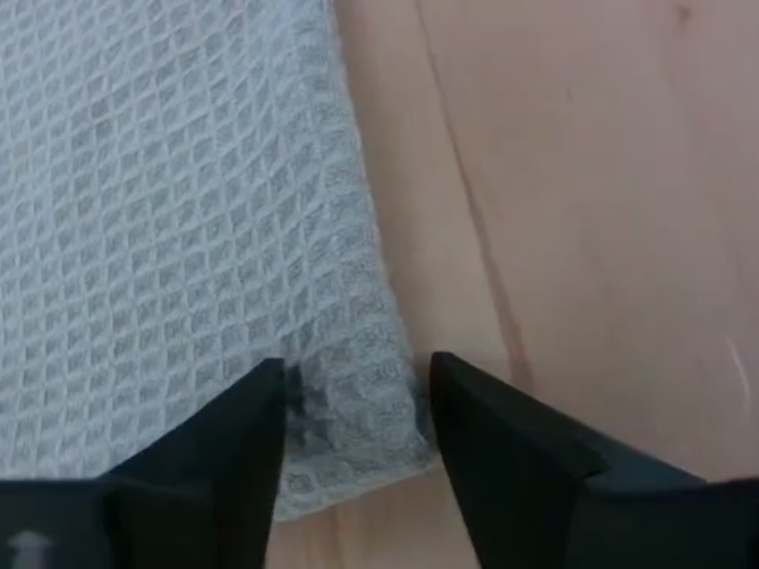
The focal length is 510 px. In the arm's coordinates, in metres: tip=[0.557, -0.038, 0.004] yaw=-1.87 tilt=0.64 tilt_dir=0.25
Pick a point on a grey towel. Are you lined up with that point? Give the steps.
Grey towel: at (106, 239)
Going straight down, the gripper lands at: (353, 379)
Error right in the picture ≈ -0.068 m
Error up in the picture ≈ 0.038 m
Picture right, in the arm's axes = (cos(yaw), sin(yaw)) = (cos(-1.87), sin(-1.87)) = (-0.295, -0.956)
Picture up, in the arm's axes = (-sin(yaw), cos(yaw)) = (0.956, -0.295)
Move = error right * picture right + error up * picture up = -0.068 * (-0.295, -0.956) + 0.038 * (0.956, -0.295) = (0.056, 0.054) m
Goal = tip + move = (0.557, -0.038) + (0.056, 0.054) = (0.613, 0.016) m
Distance to move = sqrt(0.056^2 + 0.054^2) = 0.078 m
Lined up (within 0.02 m)? 0.078 >= 0.02, so no
